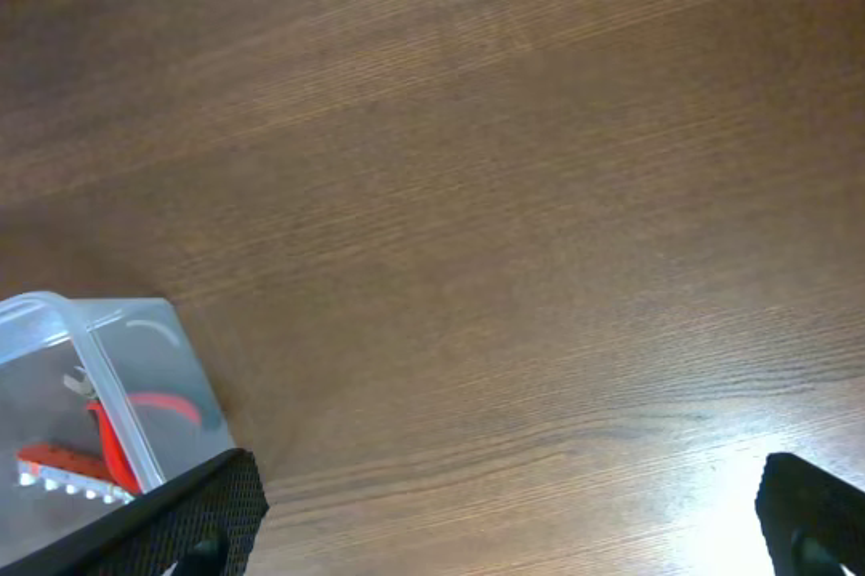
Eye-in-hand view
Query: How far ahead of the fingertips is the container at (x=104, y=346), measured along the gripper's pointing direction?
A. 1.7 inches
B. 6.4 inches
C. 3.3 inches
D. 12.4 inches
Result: B. 6.4 inches
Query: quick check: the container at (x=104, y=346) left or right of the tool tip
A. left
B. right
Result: A. left
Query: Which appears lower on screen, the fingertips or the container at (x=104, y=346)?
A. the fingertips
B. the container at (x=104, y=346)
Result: A. the fingertips
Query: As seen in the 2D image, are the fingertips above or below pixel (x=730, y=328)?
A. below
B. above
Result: A. below
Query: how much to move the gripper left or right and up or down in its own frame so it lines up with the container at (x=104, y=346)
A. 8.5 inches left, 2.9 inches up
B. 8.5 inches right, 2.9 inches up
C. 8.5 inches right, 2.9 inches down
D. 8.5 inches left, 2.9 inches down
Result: D. 8.5 inches left, 2.9 inches down
